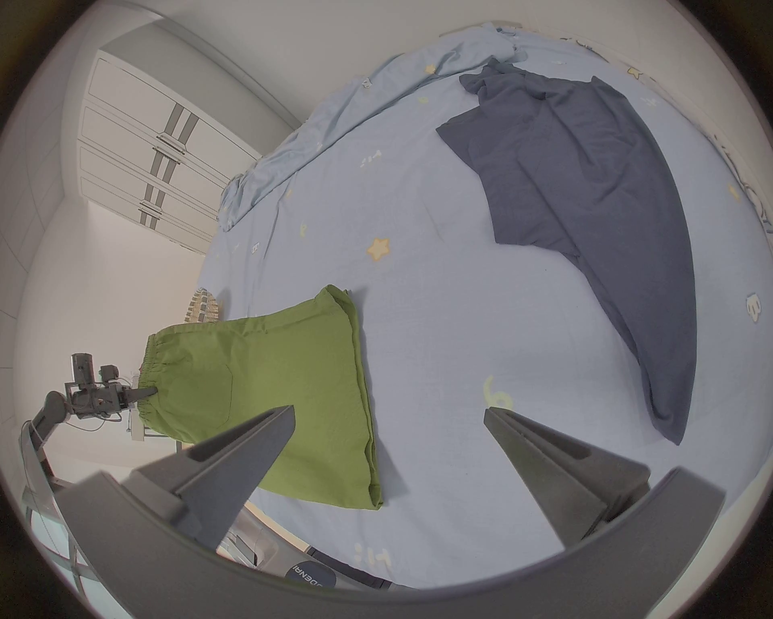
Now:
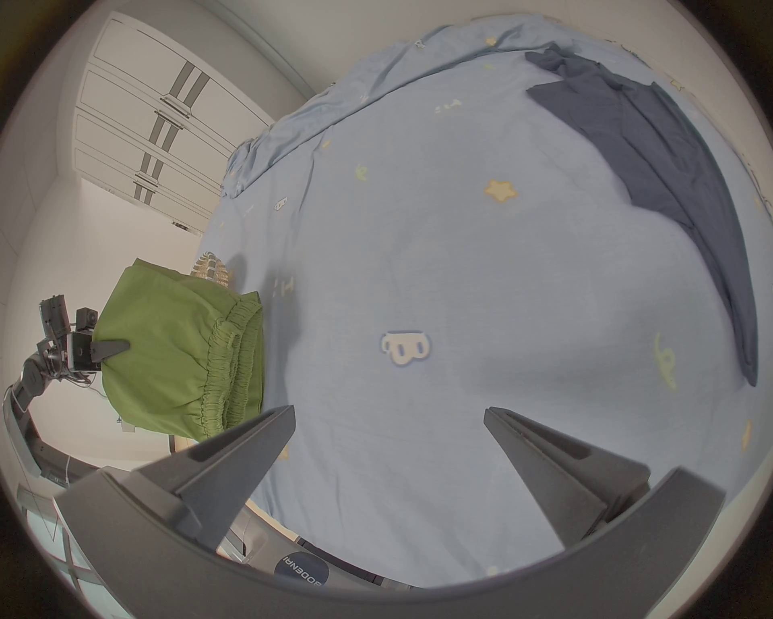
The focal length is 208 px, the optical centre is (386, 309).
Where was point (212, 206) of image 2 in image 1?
[212, 231]
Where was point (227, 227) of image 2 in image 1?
[220, 260]
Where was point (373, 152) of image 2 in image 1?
[313, 209]
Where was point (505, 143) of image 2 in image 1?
[397, 198]
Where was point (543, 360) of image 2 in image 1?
[379, 389]
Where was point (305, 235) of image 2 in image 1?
[265, 281]
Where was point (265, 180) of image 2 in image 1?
[248, 220]
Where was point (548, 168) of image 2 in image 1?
[422, 220]
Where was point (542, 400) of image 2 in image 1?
[376, 418]
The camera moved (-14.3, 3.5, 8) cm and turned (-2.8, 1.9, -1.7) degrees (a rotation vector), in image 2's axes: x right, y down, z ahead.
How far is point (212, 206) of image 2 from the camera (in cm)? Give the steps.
In image 1: (212, 231)
Lens distortion: too large to triangulate
Depth: about 132.4 cm
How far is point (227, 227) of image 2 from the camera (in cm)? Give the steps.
In image 1: (220, 260)
Lens distortion: too large to triangulate
Depth: about 62.1 cm
